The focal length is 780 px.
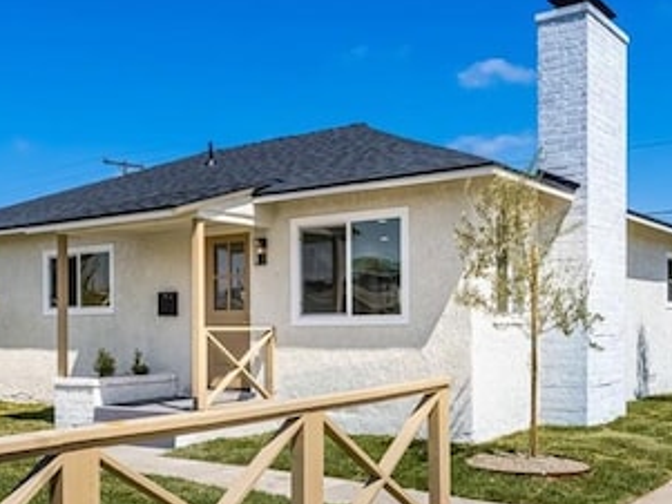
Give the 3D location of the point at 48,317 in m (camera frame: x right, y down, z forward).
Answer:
(-5.32, 1.22, 14.17)

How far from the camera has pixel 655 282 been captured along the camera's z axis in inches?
639

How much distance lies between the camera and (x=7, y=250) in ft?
49.0

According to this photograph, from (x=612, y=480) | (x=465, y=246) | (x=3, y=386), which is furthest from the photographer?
(x=3, y=386)

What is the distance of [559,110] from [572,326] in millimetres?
3279

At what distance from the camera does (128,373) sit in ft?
42.2

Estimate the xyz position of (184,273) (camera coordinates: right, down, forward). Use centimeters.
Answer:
(-245, 35, 1254)

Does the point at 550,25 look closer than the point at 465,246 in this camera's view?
No

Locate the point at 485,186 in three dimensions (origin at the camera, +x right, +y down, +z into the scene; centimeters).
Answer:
(178, -77, 961)

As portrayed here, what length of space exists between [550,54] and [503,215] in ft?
12.5

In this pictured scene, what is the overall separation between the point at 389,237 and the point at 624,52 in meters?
5.02

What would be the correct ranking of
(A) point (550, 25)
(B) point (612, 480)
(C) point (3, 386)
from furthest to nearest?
(C) point (3, 386) → (A) point (550, 25) → (B) point (612, 480)

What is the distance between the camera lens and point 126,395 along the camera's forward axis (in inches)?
454

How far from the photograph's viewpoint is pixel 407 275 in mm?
10215

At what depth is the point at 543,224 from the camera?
37.3ft

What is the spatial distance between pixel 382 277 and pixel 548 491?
160 inches

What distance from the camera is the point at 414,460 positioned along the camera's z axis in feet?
27.2

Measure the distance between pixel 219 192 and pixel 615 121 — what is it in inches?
235

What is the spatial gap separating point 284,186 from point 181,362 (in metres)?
3.50

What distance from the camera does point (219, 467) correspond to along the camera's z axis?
27.1 ft

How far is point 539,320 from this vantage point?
892 cm

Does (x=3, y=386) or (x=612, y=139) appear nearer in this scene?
(x=612, y=139)
